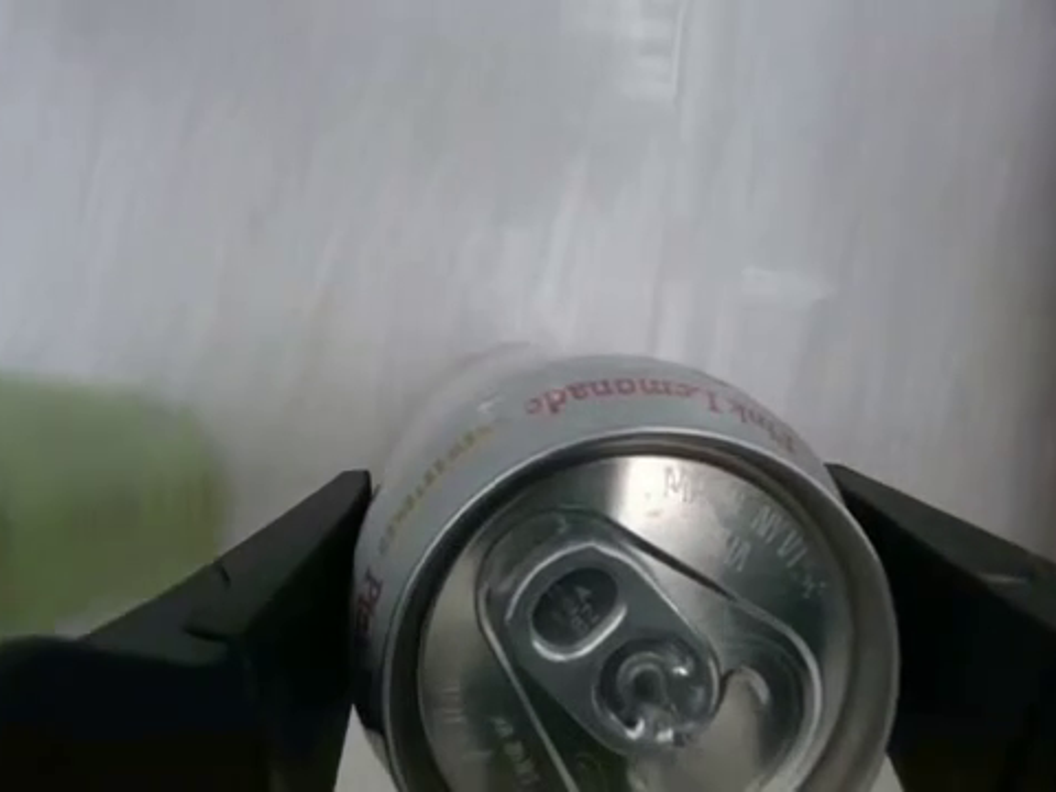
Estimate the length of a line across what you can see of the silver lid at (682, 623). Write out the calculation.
Actual size ≈ 5.3 cm
Edges: (425, 623), (892, 623)
Size in the image = 892 - 425 = 467 px
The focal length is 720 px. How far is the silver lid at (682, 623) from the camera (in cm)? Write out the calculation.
Depth = focal length × actual size / size in the image = 720 × 5.3 / 467 = 8.2 cm
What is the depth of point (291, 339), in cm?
20.5
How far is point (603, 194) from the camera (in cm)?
21.8
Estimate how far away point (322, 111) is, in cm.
21.1
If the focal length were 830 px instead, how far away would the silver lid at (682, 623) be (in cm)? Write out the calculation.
Depth = focal length × actual size / size in the image = 830 × 5.3 / 467 = 9.4 cm
